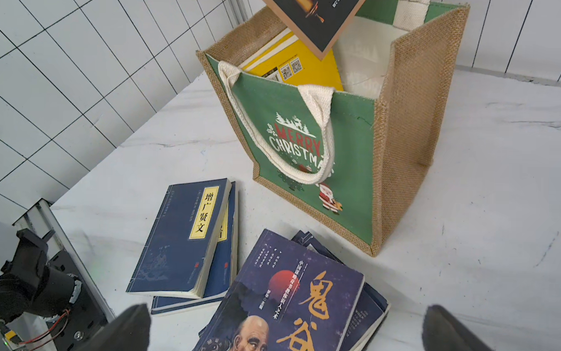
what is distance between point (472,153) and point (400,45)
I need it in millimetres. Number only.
297
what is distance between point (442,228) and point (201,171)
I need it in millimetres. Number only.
443
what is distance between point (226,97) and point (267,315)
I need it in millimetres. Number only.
260
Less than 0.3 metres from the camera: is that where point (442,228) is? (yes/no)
No
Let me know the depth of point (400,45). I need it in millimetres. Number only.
232
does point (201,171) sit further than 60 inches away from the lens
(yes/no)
No
